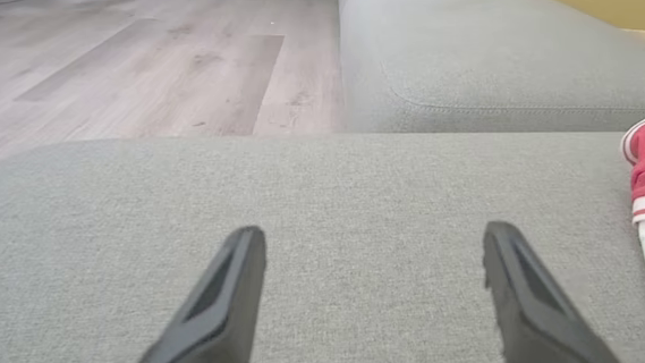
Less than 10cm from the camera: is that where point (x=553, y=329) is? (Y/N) Y
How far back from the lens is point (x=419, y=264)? Approximately 31.9cm
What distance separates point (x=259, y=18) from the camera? Approximately 289.6cm
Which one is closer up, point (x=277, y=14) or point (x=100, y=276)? Point (x=100, y=276)
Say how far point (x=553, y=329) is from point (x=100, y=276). Approximately 29.8cm
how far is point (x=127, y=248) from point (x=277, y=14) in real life Approximately 283.3cm
